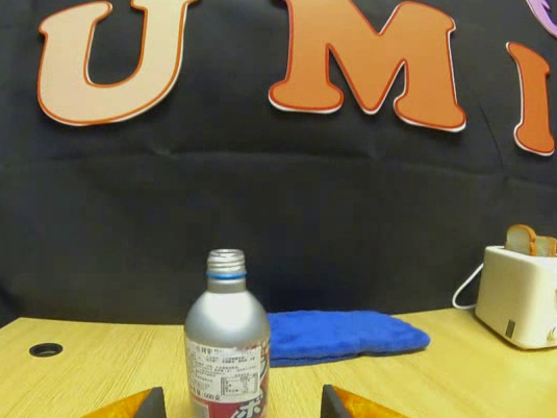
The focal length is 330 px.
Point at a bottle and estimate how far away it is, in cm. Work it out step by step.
Location: (224, 319)
Opposite edges: (186, 356), (269, 356)
Span in the image = 269 - 186 = 83 px
Physical span ≈ 5.2 cm
Depth = focal length * physical span / span in the image = 330 * 5.2 / 83 = 20.7 cm
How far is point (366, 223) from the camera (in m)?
0.48
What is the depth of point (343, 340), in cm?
39.8
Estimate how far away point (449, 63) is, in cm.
39.2
